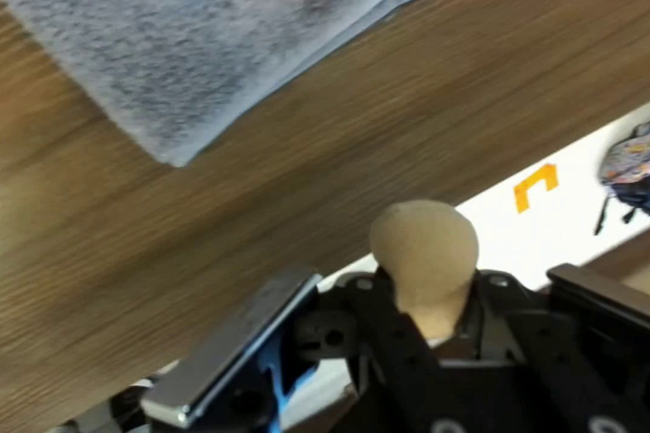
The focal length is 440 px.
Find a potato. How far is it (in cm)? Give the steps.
Pixel: (423, 240)
Opposite edges: (394, 284), (478, 244)
Size in the image = sqrt((478 - 394)^2 + (284 - 244)^2) = 93 px
Real size ≈ 3.2 cm
Distance = focal length * real size / size in the image = 440 * 3.2 / 93 = 15.1 cm
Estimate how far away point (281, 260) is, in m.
0.26
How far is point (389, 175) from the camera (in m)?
0.25
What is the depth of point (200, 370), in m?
0.09
